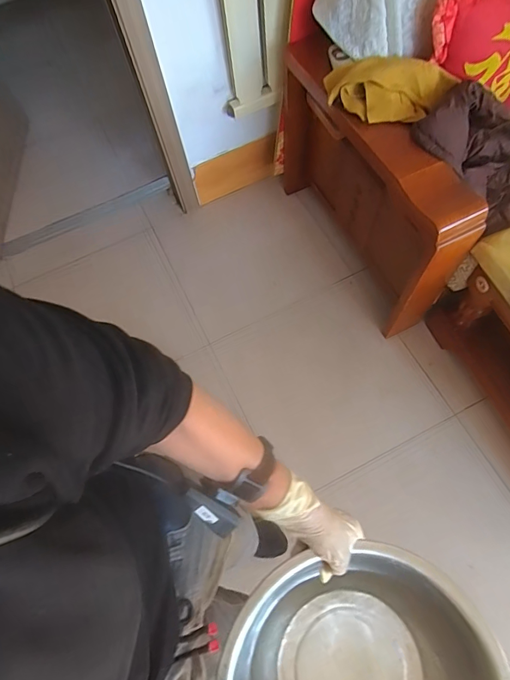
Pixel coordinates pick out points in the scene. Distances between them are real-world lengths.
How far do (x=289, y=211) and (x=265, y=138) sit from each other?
0.882ft

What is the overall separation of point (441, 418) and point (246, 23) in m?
1.254

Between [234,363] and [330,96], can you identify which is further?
[234,363]

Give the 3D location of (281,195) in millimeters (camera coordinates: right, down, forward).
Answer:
(104, -556, 1562)

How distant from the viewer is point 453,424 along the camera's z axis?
1.230 metres

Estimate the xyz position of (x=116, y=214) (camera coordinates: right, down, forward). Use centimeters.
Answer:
(-54.4, -49.0, 159.3)

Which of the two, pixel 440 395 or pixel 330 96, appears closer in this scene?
pixel 330 96

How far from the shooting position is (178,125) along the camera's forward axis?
1.351m

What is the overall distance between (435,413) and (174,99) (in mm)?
1283

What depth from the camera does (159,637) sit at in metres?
0.353

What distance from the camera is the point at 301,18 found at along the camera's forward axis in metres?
1.081

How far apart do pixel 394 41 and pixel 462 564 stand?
4.512 feet

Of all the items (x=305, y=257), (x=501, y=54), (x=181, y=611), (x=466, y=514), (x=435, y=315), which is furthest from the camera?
(x=305, y=257)

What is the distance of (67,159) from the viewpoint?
5.796 ft

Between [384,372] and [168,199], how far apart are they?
42.04 inches

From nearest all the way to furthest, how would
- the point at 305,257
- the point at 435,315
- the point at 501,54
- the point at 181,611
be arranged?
the point at 181,611 → the point at 501,54 → the point at 435,315 → the point at 305,257

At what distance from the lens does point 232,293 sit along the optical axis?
146.4 centimetres

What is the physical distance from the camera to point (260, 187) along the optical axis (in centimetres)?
156.9

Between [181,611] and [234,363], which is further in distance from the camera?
[234,363]

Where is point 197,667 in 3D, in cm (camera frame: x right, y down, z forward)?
(-7.2, 41.0, 51.0)

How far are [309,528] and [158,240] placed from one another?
132.8 centimetres

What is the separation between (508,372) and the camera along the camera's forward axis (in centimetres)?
118.7

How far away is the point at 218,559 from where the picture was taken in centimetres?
50.8
